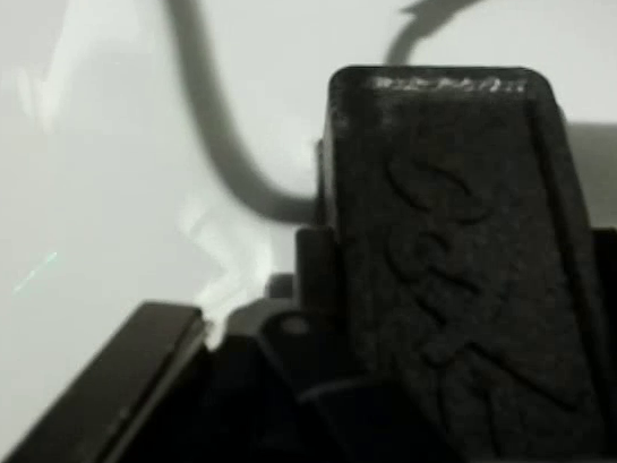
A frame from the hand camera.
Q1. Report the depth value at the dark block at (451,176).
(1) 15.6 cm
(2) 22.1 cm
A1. 1

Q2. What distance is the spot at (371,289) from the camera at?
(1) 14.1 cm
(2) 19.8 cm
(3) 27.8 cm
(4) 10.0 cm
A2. 1

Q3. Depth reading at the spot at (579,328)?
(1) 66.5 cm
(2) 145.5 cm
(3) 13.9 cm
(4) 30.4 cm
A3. 3

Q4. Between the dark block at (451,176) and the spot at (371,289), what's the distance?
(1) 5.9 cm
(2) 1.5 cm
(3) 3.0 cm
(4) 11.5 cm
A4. 3

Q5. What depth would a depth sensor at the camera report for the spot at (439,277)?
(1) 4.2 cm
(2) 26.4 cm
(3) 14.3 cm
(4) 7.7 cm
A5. 3

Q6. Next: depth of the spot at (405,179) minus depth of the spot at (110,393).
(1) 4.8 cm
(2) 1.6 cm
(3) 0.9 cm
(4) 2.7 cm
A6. 1

